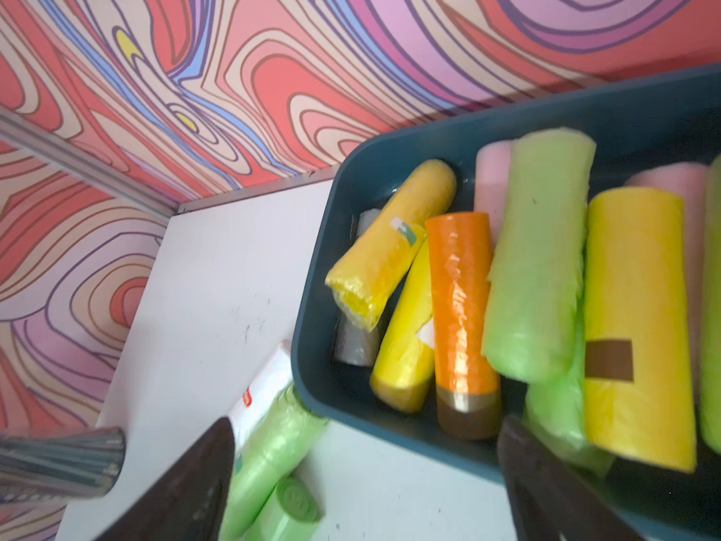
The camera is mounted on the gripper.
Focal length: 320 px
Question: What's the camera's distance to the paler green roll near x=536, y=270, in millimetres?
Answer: The camera is 199 millimetres from the paler green roll near x=536, y=270.

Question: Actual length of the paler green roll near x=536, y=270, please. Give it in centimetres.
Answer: Roughly 14.7 centimetres at its longest.

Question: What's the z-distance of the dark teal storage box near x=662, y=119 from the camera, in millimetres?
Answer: Looks like 234 millimetres.

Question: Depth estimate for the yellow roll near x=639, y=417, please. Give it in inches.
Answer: It's 6.1 inches away.

